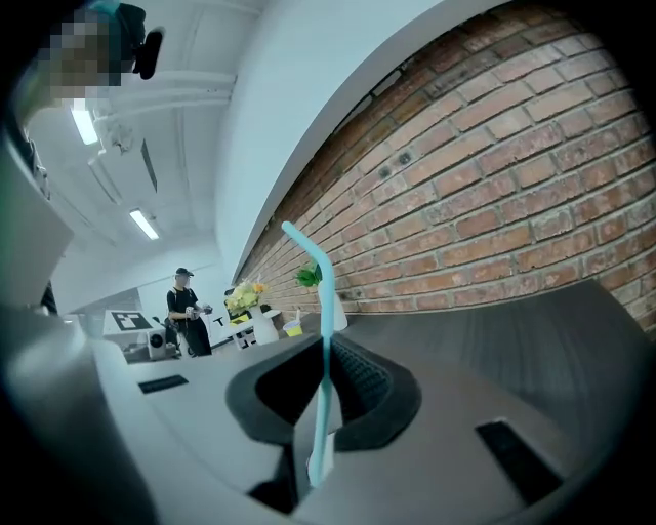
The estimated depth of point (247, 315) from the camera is 1.59 meters.
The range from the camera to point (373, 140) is 0.41 meters.
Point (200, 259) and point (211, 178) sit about 2.16 meters from each other.
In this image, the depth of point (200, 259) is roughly 3.24 meters.
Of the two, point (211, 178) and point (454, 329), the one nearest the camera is point (454, 329).
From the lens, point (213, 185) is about 2.21 meters away.
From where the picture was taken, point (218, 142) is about 1.43 meters away.
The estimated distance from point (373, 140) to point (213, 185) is 2.96 meters.
